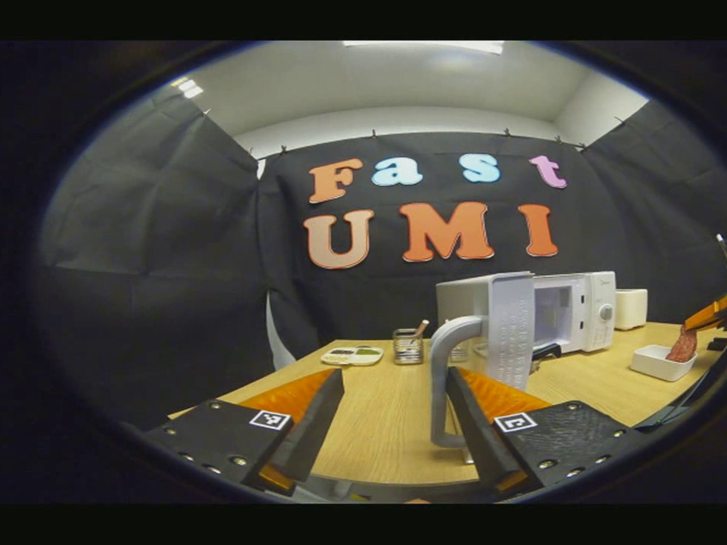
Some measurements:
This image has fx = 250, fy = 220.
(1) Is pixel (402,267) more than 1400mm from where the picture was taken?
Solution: Nope.
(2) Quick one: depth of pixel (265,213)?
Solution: Approximately 122.2cm.
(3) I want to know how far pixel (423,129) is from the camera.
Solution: Approximately 130.2cm.
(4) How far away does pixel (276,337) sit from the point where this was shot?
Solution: Approximately 120.2cm.
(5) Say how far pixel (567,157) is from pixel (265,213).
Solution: Approximately 162.7cm.
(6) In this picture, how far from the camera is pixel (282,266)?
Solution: Approximately 120.6cm.
